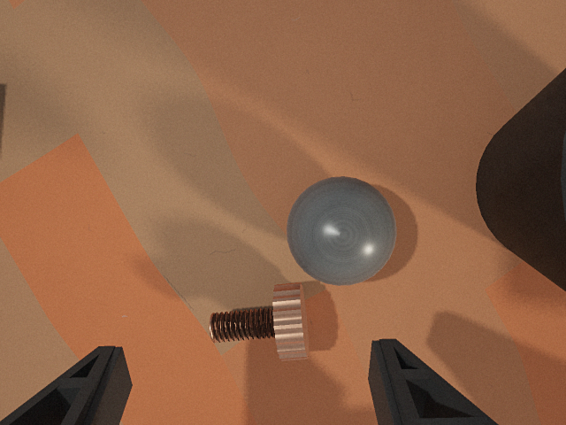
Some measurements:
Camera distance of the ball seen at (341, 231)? around 14.3 cm
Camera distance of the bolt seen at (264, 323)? around 16.9 cm
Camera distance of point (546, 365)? around 17.7 cm
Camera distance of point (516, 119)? around 13.9 cm
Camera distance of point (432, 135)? around 17.9 cm
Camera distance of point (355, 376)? around 18.5 cm
